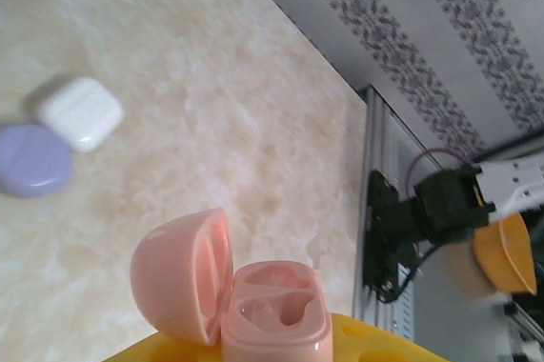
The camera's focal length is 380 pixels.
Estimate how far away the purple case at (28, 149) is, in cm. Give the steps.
Physical span ≈ 4.7 cm
Opposite edges: (28, 124), (28, 197)
Span in the image = 197 - 124 = 73 px
Distance from the camera = focal length · physical span / span in the image = 380 · 4.7 / 73 = 24.5 cm
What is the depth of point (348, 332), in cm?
7.8
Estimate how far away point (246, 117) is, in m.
0.424
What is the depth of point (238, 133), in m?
0.407
